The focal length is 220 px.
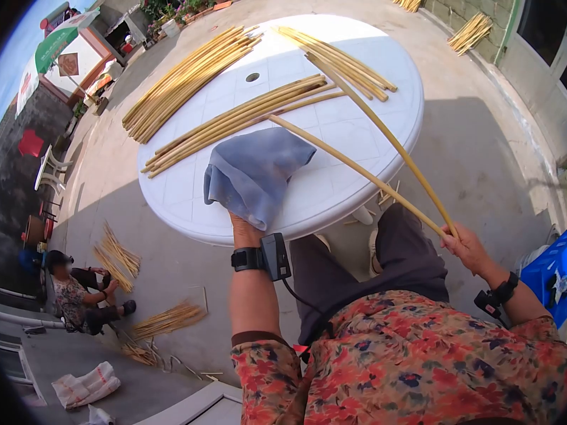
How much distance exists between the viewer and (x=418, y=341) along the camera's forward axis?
19.0 centimetres

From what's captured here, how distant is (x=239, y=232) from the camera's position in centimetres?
35.9

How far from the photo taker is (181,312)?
1203 millimetres

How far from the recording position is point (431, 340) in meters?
0.179

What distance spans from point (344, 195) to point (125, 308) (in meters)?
1.954

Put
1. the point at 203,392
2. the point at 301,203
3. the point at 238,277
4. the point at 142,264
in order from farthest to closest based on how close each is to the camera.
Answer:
the point at 142,264 > the point at 203,392 > the point at 301,203 > the point at 238,277

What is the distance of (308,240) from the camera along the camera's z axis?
0.627 metres

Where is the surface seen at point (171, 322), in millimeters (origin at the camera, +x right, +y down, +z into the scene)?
(-767, 745, 1202)

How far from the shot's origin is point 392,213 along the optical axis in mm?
607

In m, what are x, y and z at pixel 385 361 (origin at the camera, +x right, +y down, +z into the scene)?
(0.109, 0.165, 0.178)

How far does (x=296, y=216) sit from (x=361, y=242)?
2.301ft

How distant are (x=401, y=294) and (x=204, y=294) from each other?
3.711 ft

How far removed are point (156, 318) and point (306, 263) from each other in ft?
4.380

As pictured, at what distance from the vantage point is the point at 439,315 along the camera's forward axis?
21.3cm

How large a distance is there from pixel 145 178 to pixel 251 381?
599 millimetres

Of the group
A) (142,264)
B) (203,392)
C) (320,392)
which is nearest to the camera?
(320,392)

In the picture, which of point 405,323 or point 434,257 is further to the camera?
point 434,257

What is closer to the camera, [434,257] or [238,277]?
[238,277]

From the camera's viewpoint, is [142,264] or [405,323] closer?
[405,323]

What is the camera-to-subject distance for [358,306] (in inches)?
15.69

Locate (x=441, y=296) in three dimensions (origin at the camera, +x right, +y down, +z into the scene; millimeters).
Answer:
(383, 210, 402)

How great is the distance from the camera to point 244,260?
33.3cm

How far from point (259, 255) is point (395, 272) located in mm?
342
